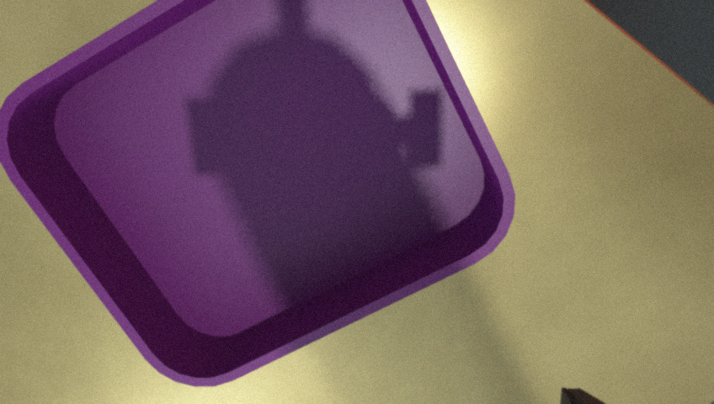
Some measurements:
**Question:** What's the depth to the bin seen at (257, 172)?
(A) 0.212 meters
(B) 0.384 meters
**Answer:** B

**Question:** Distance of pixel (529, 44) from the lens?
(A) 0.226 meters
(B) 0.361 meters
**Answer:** B

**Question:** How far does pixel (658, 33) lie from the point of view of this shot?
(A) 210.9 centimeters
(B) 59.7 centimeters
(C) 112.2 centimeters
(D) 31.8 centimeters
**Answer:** C

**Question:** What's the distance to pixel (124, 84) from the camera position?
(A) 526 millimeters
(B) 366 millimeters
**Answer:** B

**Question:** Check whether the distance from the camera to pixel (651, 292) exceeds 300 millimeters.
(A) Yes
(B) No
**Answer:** A

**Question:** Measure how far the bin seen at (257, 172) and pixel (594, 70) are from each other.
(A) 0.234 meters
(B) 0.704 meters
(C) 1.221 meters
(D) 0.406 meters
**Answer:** A

